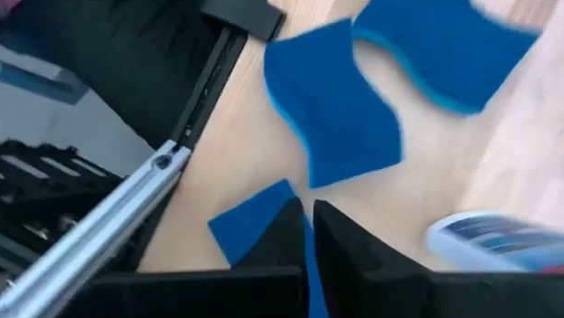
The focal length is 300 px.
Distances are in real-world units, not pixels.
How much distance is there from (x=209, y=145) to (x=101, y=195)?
165 millimetres

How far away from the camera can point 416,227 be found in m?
0.205

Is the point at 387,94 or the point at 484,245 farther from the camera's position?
the point at 387,94

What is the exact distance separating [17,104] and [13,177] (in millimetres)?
574

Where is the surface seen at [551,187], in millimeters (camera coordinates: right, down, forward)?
(184, 20, 199)

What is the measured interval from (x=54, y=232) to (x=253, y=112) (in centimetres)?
19.3

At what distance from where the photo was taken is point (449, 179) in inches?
8.06

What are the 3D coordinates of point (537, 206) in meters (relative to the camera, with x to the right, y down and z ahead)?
(0.175, 0.033, 0.199)

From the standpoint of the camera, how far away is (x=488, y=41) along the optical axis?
0.639 ft

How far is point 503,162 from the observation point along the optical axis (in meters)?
0.202

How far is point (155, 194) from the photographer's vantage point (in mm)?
201

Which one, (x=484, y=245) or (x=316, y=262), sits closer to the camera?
(x=316, y=262)

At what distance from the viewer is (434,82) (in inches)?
7.64

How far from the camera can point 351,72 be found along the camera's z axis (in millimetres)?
203

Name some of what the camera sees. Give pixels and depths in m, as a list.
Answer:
- blue sponge [255, 225]: 0.205 m

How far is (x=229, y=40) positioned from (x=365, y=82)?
10.5 centimetres

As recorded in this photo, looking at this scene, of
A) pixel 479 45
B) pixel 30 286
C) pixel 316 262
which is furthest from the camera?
pixel 479 45

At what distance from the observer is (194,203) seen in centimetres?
22.0
